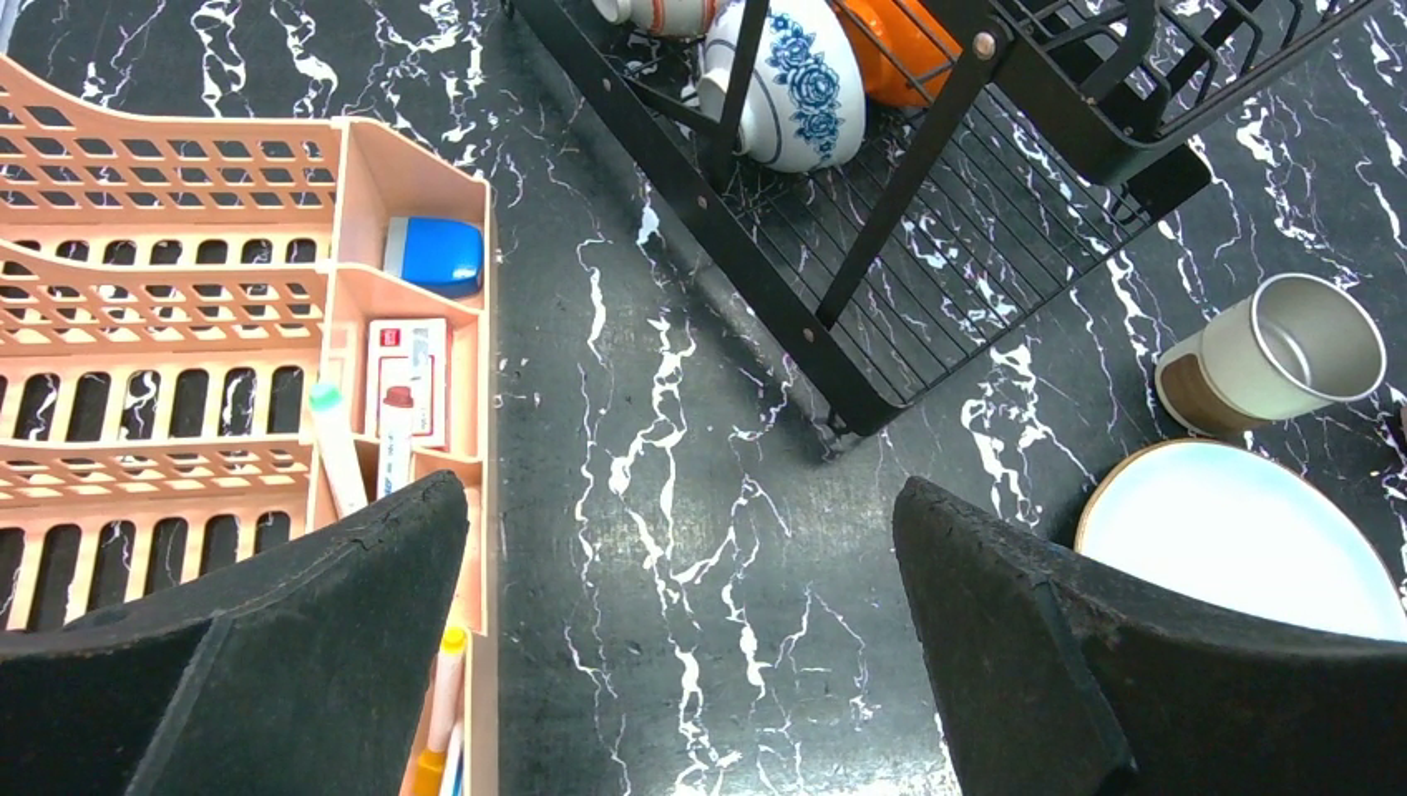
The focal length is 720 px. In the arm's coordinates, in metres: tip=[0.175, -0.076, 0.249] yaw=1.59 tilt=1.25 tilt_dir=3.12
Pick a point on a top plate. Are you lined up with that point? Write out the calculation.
Top plate: at (1203, 518)
Spot straight below the gripper: (622, 606)
Gap right in the picture ≈ 0.339 m
Gap up in the picture ≈ 0.052 m
Picture right, in the arm's axes = (cos(yaw), sin(yaw)) = (cos(1.59), sin(1.59)) = (-0.019, 1.000)
Picture up, in the arm's axes = (-sin(yaw), cos(yaw)) = (-1.000, -0.019)
Move = gap right · picture right + gap up · picture up = 0.339 · (-0.019, 1.000) + 0.052 · (-1.000, -0.019) = (-0.058, 0.338) m
Target = tip + move = (0.175, -0.076) + (-0.058, 0.338) = (0.117, 0.262) m
Length of the move = √((-0.058)² + 0.338²) = 0.343 m
Lined up (within 0.02 m)? 0.343 ≥ 0.02, so no
